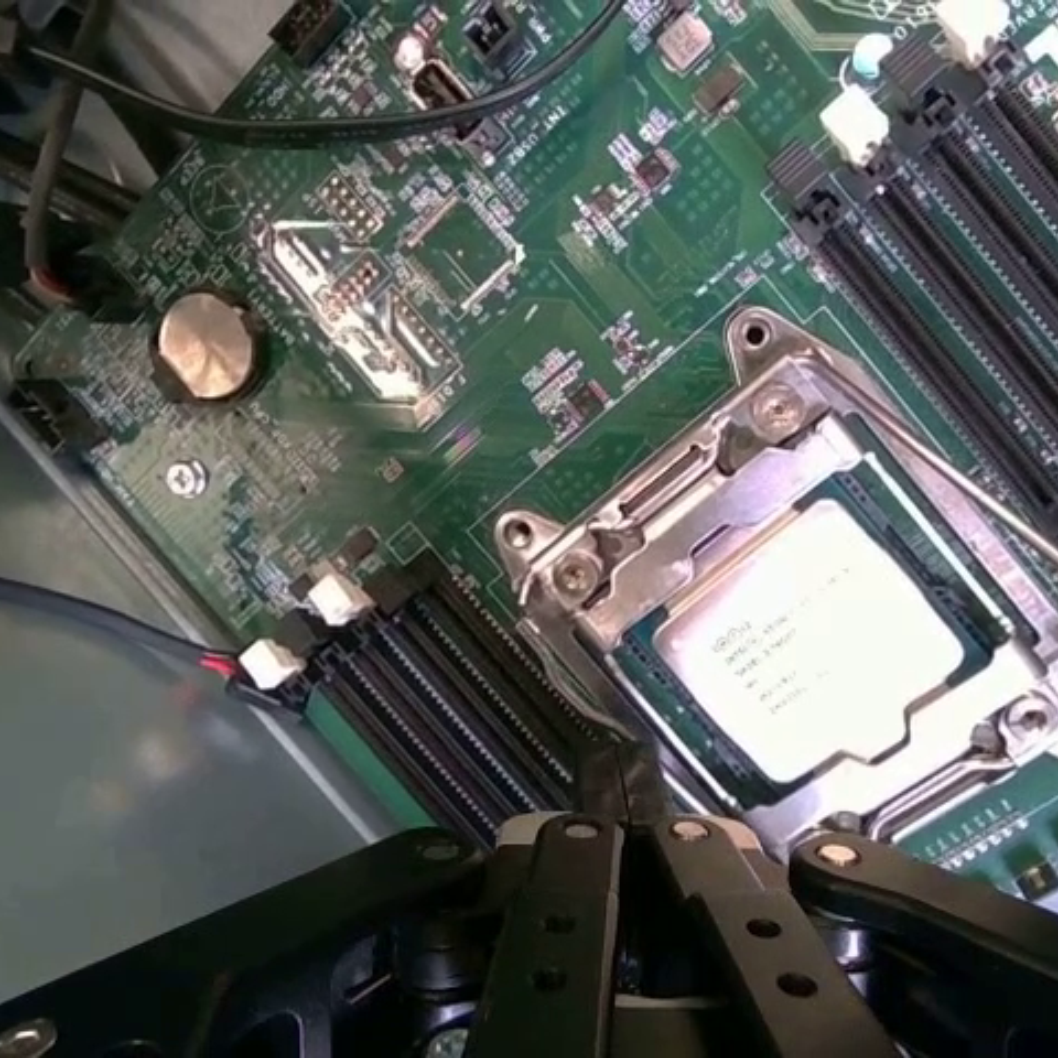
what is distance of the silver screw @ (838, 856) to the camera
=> 103 mm
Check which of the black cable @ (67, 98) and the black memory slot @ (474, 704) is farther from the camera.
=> the black memory slot
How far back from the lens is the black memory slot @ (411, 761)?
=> 175 mm
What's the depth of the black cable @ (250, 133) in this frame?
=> 130 mm
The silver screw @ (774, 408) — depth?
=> 145 mm
